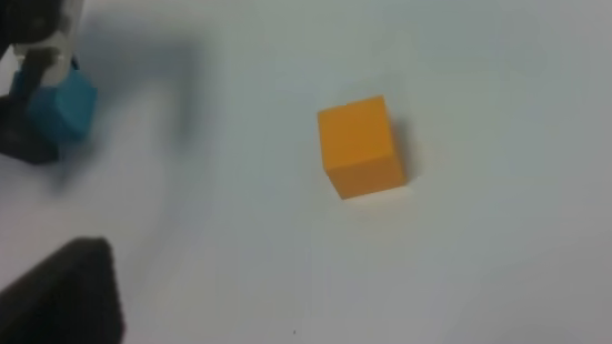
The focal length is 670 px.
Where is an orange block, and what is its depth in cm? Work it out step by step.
Pixel: (360, 154)
Endpoints: (347, 105), (369, 192)
Size in the image = sqrt((369 - 347)**2 + (192 - 105)**2) = 90 px
Real size ~ 4.6 cm
Distance from the camera = focal length * real size / size in the image = 670 * 4.6 / 90 = 34.2 cm
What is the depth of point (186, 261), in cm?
34.1
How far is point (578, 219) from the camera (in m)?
0.314
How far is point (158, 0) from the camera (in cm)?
46.7
